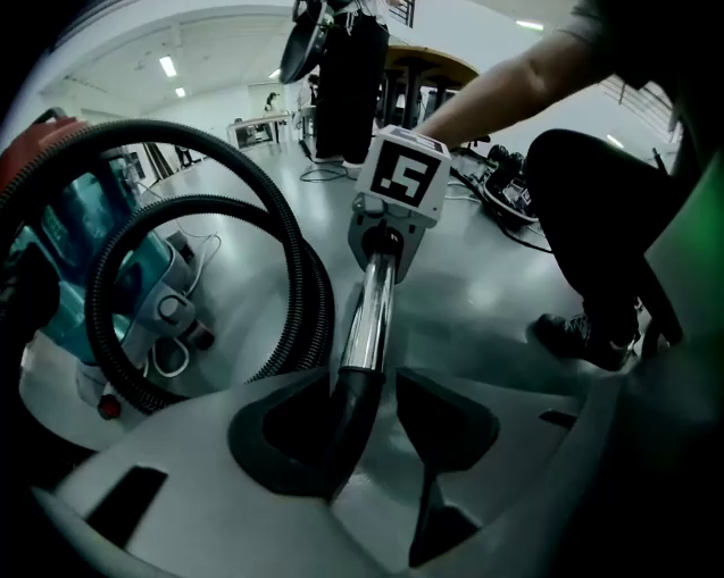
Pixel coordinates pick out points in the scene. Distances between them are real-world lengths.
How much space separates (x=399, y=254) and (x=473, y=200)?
830 millimetres

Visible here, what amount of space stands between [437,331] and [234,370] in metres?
0.361

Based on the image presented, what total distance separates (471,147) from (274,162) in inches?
127.79

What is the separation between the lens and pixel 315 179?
0.736 meters

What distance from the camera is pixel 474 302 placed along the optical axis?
13.74 inches

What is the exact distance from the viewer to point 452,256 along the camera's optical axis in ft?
1.473

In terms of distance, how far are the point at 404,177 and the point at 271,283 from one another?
0.331 meters

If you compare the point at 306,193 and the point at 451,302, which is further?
the point at 306,193

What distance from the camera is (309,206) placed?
1.913 feet

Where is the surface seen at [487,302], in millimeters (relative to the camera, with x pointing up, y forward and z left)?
(-33, 350, -291)

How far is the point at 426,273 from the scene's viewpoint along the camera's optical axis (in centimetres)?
39.9

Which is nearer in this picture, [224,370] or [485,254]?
[224,370]

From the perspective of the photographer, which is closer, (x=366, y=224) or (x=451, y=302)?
(x=366, y=224)

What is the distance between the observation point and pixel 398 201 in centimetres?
17.2

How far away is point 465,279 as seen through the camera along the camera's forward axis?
393 millimetres

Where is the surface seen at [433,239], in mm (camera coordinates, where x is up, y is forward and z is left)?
(154, 495, -221)

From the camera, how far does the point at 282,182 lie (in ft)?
2.438

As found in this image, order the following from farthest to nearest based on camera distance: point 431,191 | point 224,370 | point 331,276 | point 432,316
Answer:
1. point 331,276
2. point 432,316
3. point 224,370
4. point 431,191

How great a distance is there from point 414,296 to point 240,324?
0.351 m

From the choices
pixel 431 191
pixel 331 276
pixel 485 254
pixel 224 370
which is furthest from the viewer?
pixel 485 254

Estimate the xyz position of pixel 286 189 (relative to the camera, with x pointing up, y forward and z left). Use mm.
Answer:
(459, 685, 345)

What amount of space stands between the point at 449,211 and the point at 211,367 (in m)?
0.878

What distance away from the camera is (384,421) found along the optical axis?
0.208 meters
